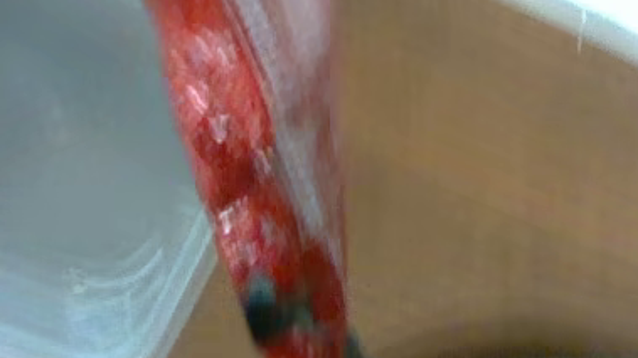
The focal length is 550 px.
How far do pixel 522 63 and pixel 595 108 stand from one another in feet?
0.176

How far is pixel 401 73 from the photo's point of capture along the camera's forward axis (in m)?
0.318

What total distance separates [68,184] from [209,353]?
4.32 inches

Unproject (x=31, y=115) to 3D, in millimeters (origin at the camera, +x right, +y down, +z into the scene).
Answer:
(-146, -32, 278)

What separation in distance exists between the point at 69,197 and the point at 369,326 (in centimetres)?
16.5

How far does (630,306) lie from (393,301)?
0.142 metres

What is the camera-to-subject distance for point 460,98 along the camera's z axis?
32.0 centimetres

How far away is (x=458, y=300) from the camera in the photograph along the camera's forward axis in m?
0.296

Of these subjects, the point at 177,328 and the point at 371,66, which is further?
the point at 371,66

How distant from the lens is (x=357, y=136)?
30.6 cm

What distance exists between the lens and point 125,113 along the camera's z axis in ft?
0.936

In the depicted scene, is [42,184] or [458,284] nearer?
[42,184]

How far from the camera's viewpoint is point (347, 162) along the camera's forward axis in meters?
0.302

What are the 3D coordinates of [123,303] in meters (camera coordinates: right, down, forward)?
(-0.095, 0.060, 0.269)

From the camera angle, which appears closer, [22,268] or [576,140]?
[22,268]

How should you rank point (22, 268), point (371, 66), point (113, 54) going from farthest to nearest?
point (371, 66), point (113, 54), point (22, 268)

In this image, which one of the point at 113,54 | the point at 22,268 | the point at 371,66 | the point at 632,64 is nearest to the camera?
the point at 22,268

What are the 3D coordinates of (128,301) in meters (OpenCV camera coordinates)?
(-0.092, 0.060, 0.269)

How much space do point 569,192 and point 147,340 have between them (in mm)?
247

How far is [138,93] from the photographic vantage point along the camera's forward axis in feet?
0.946

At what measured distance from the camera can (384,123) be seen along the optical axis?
310 millimetres

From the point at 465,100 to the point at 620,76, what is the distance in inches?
4.26

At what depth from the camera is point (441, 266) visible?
299 mm
